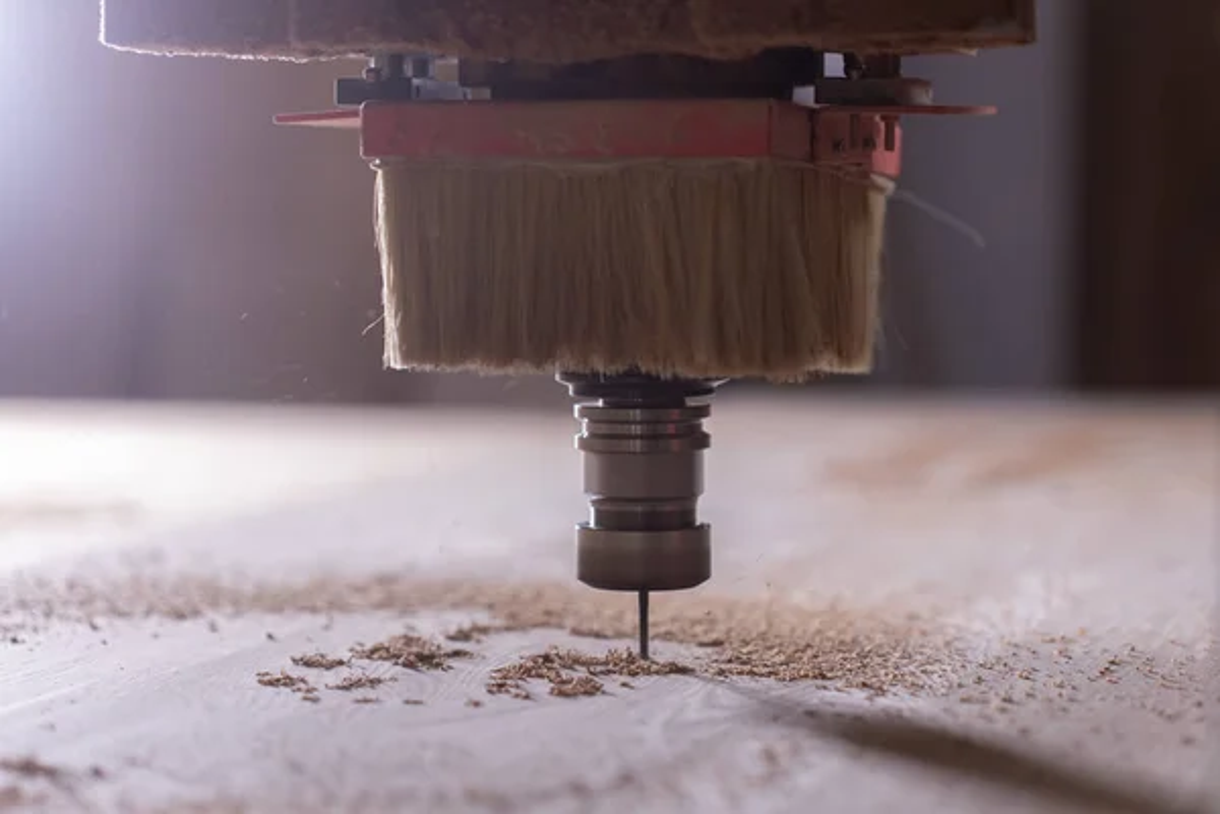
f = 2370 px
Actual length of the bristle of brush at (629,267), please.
18.0 cm

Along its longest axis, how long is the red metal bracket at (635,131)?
25.9 cm

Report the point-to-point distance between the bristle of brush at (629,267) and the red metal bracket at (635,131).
5.1 cm

